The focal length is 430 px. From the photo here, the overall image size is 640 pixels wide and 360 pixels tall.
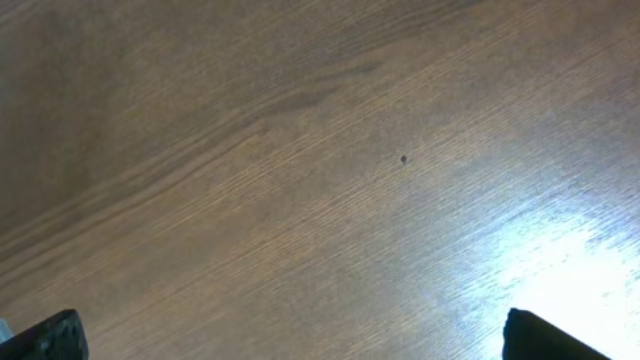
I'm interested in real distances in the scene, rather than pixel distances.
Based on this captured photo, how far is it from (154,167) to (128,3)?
0.130 metres

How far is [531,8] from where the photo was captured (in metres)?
0.338

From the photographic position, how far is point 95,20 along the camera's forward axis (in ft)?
1.038

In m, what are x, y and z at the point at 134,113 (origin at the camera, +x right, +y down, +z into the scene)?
(-0.143, -0.051, 0.317)

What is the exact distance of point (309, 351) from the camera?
0.323 m

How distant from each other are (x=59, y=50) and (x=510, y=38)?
1.142 ft

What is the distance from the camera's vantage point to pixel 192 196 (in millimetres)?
319

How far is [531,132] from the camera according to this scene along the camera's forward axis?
33.7 centimetres

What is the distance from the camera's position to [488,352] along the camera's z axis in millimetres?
332

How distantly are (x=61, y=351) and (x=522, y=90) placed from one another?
0.343 meters

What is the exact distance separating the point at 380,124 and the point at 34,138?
267 mm

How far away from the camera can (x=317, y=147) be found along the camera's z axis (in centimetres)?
32.6

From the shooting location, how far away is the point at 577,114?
13.36 inches

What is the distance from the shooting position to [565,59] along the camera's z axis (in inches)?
13.36

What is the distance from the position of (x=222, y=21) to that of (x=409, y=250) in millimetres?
226

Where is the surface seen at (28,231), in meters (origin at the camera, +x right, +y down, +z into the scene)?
(-0.225, 0.040, 0.310)

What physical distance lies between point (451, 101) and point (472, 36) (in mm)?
53

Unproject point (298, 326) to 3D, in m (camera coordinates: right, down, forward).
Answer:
(-0.017, 0.111, 0.323)
